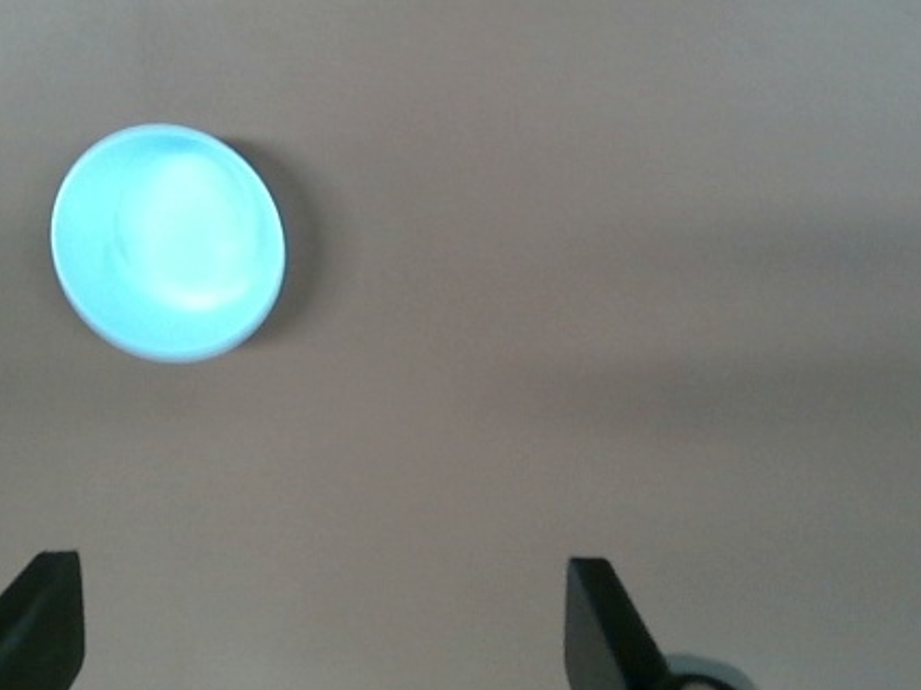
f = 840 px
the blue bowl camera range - 47.3 cm
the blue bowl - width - 12.4 cm
